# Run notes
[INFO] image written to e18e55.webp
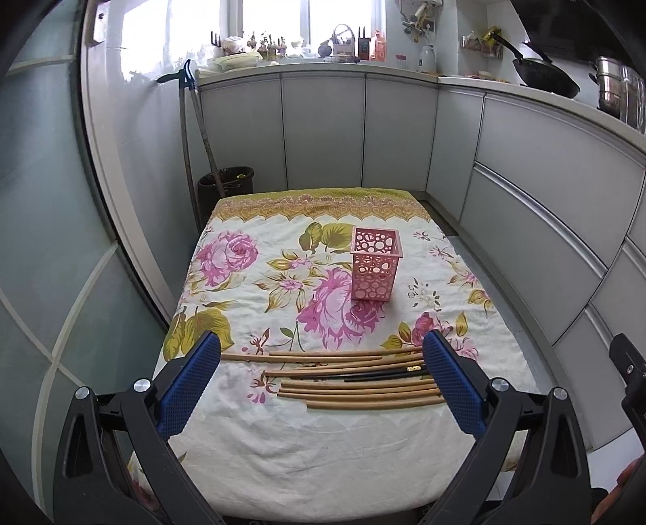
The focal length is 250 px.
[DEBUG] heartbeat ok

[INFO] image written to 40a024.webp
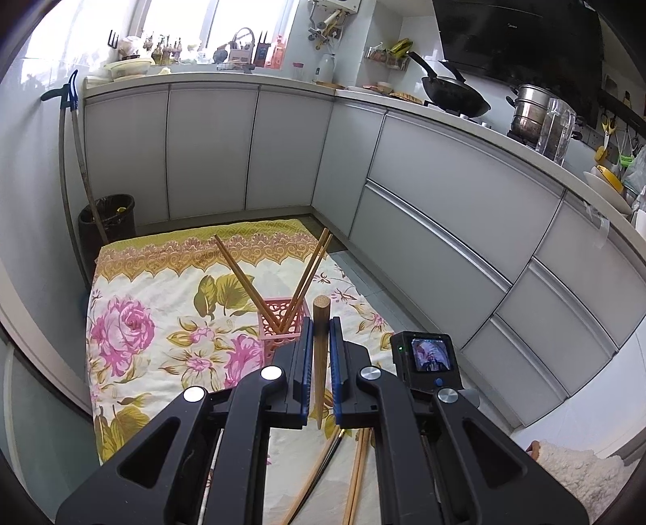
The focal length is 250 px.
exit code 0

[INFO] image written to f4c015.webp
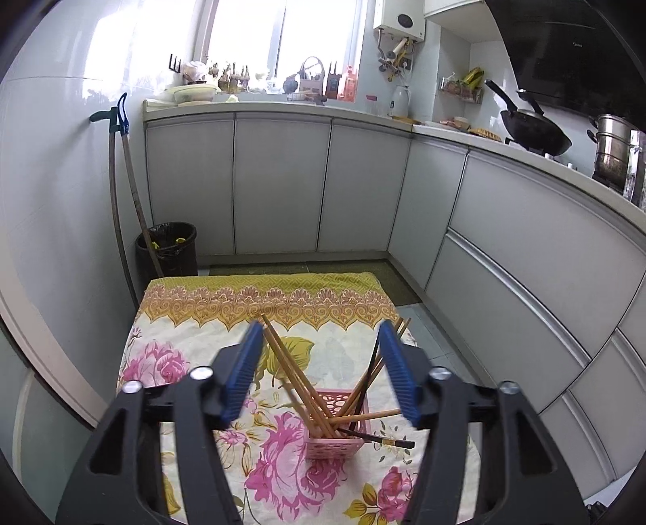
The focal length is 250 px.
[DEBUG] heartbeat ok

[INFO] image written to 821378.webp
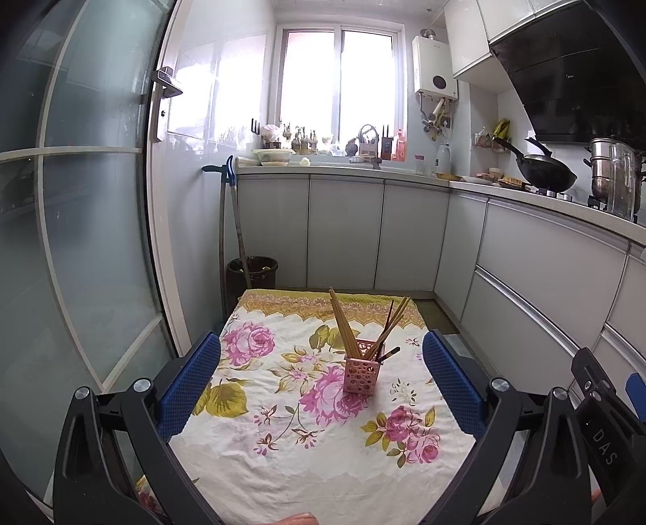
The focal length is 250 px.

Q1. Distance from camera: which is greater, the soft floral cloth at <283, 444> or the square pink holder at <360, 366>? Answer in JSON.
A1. {"estimate": "square pink holder"}

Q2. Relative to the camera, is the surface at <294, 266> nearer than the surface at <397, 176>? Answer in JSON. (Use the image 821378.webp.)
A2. {"estimate": false}

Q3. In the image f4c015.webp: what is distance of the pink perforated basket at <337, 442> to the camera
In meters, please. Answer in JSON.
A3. {"estimate_m": 0.223}

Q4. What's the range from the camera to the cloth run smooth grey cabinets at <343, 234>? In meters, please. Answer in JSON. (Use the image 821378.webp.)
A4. {"estimate_m": 1.368}

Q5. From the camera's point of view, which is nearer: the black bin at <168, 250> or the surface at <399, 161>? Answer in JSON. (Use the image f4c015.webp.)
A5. {"estimate": "black bin at <168, 250>"}

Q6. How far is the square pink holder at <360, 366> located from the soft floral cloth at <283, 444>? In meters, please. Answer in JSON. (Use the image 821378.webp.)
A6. {"estimate_m": 0.214}

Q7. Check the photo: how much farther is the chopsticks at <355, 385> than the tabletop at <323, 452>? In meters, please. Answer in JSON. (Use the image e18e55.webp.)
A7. {"estimate_m": 0.069}

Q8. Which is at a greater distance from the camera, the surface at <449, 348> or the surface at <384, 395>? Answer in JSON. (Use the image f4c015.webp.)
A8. {"estimate": "surface at <449, 348>"}

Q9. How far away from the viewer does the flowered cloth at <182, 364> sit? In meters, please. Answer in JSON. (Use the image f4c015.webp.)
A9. {"estimate_m": 0.370}

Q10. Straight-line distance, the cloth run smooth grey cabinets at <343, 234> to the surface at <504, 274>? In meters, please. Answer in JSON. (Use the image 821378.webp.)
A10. {"estimate_m": 0.857}

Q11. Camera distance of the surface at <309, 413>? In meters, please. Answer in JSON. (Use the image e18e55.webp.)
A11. {"estimate_m": 0.268}

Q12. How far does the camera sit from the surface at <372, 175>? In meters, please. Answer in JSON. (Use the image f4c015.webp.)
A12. {"estimate_m": 1.103}

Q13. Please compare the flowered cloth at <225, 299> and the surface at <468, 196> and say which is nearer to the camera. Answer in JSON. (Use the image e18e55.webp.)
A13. {"estimate": "flowered cloth at <225, 299>"}

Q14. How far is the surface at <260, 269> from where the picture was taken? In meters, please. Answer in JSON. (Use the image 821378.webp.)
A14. {"estimate_m": 1.343}

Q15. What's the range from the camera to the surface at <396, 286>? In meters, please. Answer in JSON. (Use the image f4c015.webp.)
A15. {"estimate_m": 1.229}

